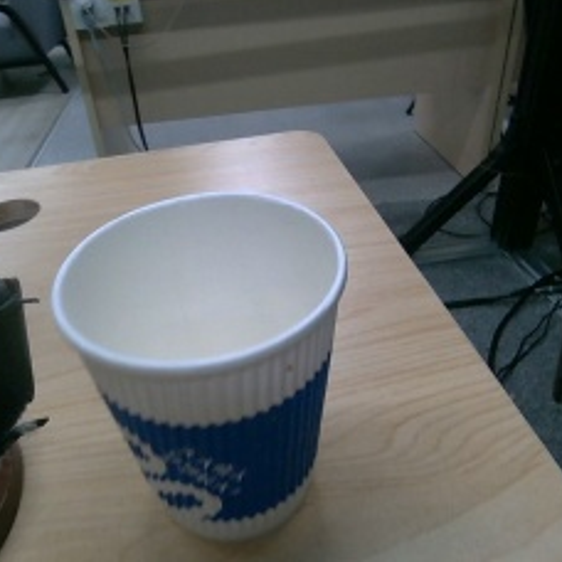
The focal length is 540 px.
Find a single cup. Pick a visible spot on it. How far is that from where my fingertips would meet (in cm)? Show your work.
Where the fingertips would meet: pixel (289, 297), depth ≈ 11.2 cm
Single cup: pixel (220, 378), depth ≈ 12.0 cm
Forward = object depth - fingertip depth = 12.0 - 11.2 = 0.8 cm
Right of the fingertips ≈ -1.5 cm
Down from the fingertips ≈ 1.9 cm
Straight-line distance = √(forward² + right² + down²) = √(0.8² + (-1.5)² + 1.9²) = 2.5 cm
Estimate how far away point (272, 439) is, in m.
0.14
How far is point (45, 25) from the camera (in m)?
3.08
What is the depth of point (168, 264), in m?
0.18
